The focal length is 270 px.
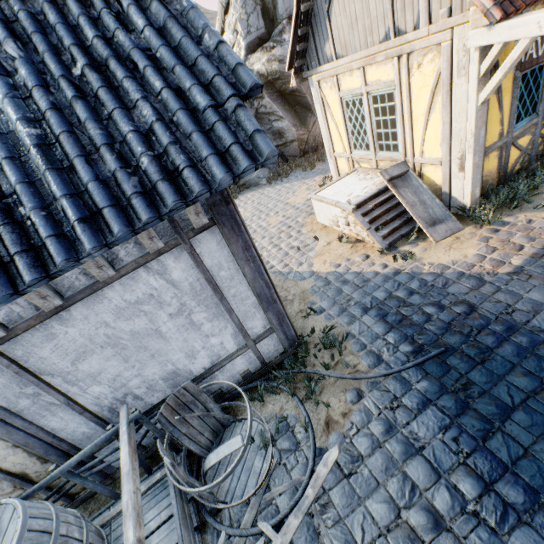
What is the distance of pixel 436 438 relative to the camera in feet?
9.16

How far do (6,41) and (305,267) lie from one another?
195 inches

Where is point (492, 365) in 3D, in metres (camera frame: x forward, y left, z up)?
(3.12, -2.53, -1.07)

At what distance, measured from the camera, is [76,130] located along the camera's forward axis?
1844 millimetres

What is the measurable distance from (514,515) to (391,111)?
6154 millimetres

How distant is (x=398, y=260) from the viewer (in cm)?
500

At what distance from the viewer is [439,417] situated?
292 cm

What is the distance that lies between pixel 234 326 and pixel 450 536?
280 cm

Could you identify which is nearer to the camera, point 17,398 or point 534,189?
point 17,398

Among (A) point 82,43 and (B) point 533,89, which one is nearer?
(A) point 82,43

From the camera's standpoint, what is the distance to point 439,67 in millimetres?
4281

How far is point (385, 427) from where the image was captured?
303cm

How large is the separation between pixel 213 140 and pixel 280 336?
2.81 m

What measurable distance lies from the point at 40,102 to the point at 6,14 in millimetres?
815

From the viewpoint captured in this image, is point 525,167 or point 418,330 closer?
point 418,330

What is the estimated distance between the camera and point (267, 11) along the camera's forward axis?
10227 millimetres

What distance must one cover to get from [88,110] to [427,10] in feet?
16.4

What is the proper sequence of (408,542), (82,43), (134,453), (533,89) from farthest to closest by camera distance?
(533,89) → (134,453) → (408,542) → (82,43)

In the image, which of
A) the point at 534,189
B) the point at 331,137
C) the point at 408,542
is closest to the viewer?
the point at 408,542

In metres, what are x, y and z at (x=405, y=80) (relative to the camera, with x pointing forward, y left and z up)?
(4.84, -2.38, 3.41)

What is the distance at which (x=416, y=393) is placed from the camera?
3178 mm

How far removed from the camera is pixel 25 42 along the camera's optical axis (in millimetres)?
1933

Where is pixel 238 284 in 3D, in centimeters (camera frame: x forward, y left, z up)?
(335, 41, -15)
